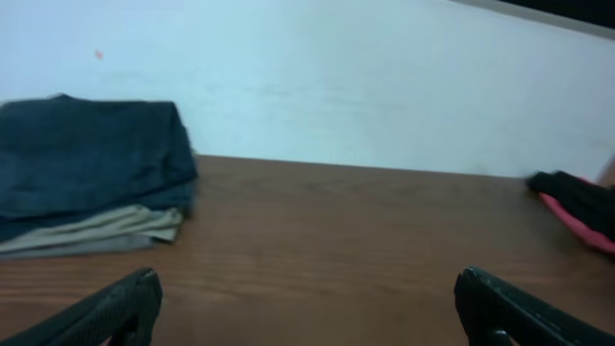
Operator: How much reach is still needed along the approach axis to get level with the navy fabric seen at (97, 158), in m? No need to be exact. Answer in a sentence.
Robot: Along where the gripper points, the separation between its tips and the navy fabric seen at (97, 158) is 0.30 m.
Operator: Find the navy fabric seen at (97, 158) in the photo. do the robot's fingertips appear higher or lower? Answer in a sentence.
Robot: In the photo, the robot's fingertips appear lower than the navy fabric seen at (97, 158).
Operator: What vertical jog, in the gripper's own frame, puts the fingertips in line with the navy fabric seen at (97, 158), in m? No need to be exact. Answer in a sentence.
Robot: In the tool frame, the vertical correction needed to align with the navy fabric seen at (97, 158) is 0.09 m down.
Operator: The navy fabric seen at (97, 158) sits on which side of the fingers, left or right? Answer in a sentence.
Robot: In this image, the navy fabric seen at (97, 158) sits on the gripper's left.
